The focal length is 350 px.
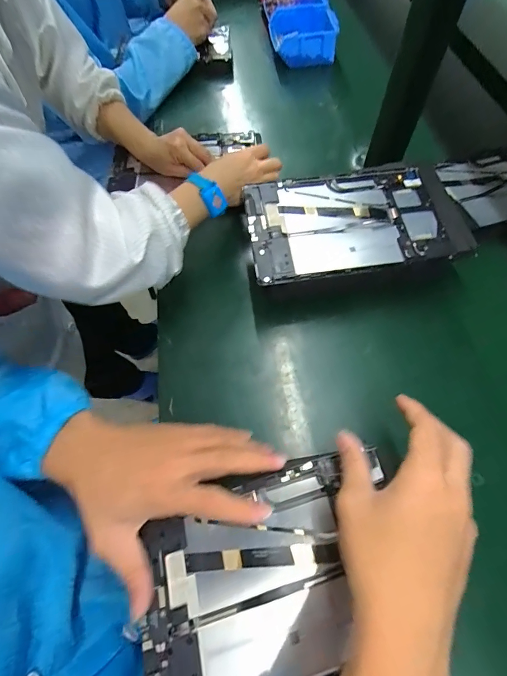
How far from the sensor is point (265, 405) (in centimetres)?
41.2

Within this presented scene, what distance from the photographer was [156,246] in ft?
1.175

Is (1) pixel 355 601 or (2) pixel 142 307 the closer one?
(1) pixel 355 601

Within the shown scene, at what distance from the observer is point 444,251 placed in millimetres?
394

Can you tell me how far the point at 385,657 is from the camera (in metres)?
0.210

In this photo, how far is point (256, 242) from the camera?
40.5cm

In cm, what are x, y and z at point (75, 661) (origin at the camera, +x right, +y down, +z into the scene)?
(-15.2, 27.4, 34.7)

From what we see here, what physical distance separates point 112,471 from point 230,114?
2.328 ft

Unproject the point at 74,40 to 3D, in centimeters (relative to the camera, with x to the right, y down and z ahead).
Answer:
(-26.9, -45.0, 48.7)

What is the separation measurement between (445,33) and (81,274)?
468 mm

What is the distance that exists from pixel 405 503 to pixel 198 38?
36.09 inches

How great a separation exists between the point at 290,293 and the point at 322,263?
69 millimetres

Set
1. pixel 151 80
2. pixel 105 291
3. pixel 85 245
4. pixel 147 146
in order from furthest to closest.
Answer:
pixel 151 80, pixel 147 146, pixel 105 291, pixel 85 245

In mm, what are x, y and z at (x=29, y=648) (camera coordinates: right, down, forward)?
(-168, 230, 305)

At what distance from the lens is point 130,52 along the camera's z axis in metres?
0.648

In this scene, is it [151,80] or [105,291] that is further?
[151,80]

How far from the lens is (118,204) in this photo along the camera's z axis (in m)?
0.352

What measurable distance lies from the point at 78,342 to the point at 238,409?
1.488 ft

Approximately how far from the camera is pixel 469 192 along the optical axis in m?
0.508

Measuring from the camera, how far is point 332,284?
0.429 m

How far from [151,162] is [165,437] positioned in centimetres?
42.4

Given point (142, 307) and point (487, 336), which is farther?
point (142, 307)

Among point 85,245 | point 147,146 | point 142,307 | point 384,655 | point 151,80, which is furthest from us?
point 142,307
